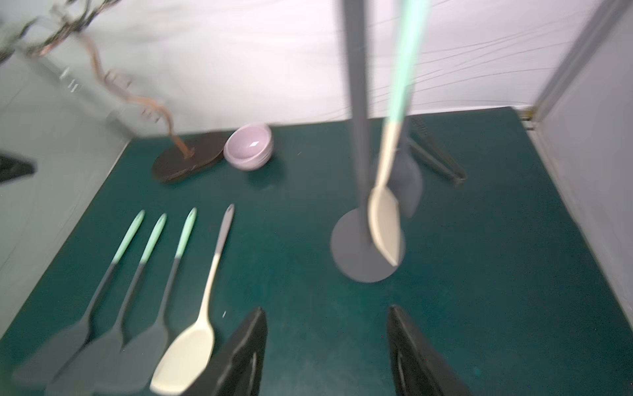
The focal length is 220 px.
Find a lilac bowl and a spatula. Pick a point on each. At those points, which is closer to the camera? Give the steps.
Lilac bowl: at (249, 143), depth ≈ 57.4 cm
Spatula: at (71, 343), depth ≈ 42.9 cm
Compare the depths: 42.9 < 57.4
Closer to the camera: spatula
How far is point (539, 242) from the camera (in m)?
0.383
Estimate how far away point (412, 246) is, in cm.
41.5
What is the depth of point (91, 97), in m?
0.620
